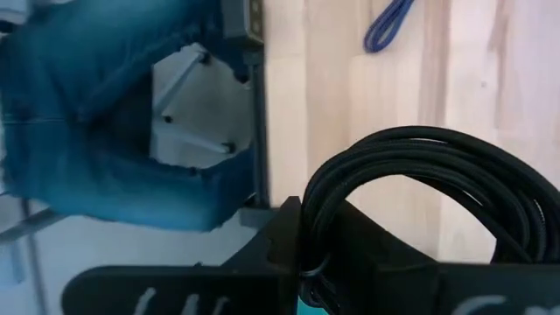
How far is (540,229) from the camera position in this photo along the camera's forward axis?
0.081 meters

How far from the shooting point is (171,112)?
1.193 metres

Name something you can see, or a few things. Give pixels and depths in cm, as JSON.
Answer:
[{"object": "black coil", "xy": [437, 175], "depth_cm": 8.5}]

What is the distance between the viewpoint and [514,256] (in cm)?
8.6

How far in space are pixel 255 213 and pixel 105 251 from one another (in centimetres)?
153.6

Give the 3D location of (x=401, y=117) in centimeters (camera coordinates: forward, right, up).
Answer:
(28.4, 11.8, 4.1)

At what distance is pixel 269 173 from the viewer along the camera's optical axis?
328 mm

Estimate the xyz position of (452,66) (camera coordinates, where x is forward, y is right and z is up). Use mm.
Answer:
(266, 160, 87)

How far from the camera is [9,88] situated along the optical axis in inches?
22.43

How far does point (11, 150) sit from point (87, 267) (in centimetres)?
124.8

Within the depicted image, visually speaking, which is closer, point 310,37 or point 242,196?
point 310,37

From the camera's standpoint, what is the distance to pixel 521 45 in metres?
0.250

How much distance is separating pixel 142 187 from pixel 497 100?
0.585 meters

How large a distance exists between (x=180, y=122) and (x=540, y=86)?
45.60 inches

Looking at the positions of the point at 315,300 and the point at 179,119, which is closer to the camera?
the point at 315,300

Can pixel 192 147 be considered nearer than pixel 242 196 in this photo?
No

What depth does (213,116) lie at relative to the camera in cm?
115.4

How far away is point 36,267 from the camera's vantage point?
1.642 meters
